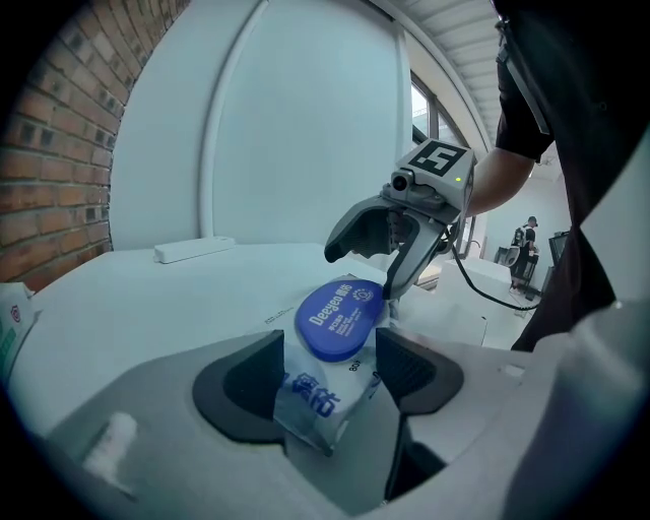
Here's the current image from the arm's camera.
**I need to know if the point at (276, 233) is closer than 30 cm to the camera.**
no

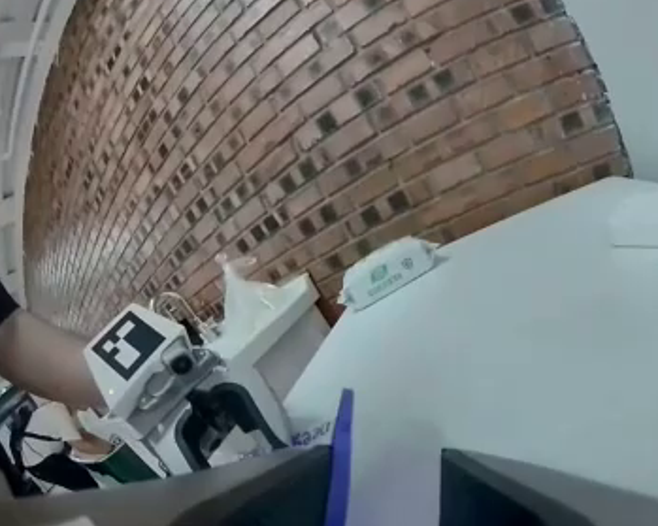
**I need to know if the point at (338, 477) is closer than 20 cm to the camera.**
yes

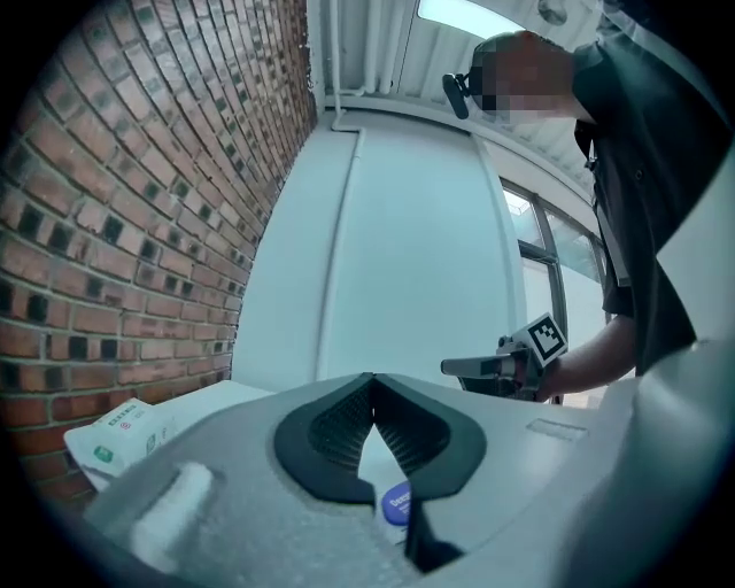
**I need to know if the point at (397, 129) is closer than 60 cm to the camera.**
no

